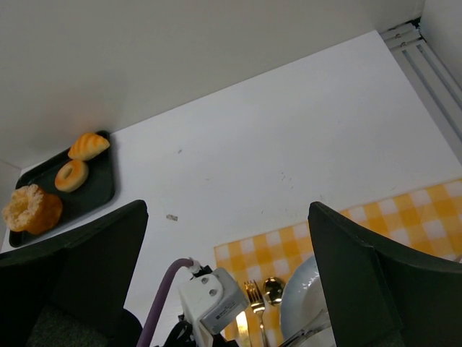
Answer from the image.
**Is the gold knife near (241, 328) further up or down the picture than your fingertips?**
In the picture, the gold knife near (241, 328) appears further down.

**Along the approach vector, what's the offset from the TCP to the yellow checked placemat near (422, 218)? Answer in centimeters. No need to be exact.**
About 15cm along the axis.

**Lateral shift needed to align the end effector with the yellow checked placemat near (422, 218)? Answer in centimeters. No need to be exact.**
Best guess: 30cm right.

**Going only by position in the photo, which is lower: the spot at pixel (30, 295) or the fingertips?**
In the photo, the spot at pixel (30, 295) appears lower than the fingertips.

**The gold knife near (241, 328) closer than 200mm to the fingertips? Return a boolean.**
false

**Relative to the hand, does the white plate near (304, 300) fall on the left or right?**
The white plate near (304, 300)? right.

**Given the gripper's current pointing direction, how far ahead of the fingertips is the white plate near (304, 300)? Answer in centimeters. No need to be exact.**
Looks like 5cm.

